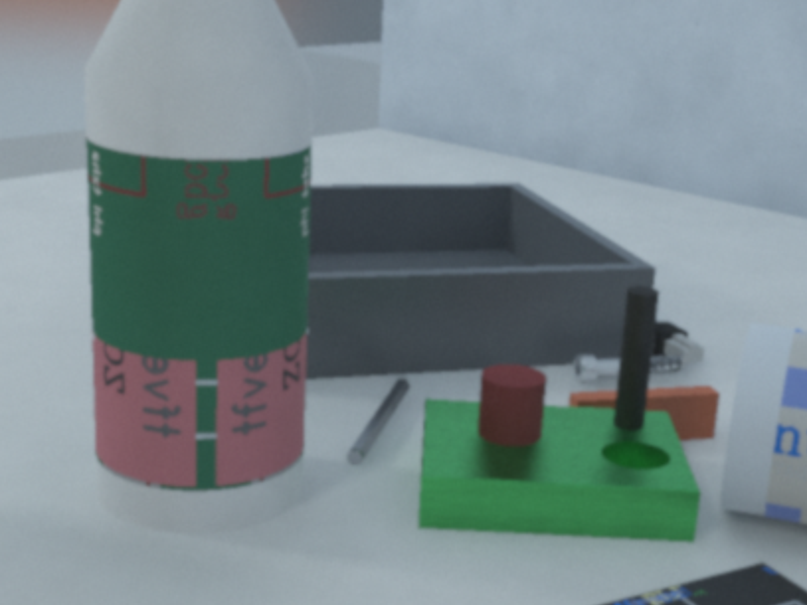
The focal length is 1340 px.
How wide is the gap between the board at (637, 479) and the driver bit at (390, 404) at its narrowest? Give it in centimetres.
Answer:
1.6
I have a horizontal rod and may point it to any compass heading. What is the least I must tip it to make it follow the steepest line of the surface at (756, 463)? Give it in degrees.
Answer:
84
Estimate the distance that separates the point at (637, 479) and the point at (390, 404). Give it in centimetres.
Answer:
12.4
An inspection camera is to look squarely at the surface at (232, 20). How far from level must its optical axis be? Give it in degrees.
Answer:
28
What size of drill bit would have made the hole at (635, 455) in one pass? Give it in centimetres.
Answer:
2.5
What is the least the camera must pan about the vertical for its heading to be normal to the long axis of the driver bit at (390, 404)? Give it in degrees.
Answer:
77
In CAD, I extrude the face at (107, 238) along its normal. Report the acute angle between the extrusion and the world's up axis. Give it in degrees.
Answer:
90
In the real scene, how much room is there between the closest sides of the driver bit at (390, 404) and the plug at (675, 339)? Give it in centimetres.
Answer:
12.9
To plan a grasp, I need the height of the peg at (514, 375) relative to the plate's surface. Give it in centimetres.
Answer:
2.2
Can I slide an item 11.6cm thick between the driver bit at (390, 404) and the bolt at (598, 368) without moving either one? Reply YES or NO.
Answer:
NO.
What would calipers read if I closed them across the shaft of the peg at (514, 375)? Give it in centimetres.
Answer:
2.3
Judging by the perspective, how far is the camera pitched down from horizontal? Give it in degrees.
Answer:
17
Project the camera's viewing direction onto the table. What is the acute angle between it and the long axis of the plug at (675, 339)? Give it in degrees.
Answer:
24
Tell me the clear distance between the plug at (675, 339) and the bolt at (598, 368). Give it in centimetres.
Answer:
0.5
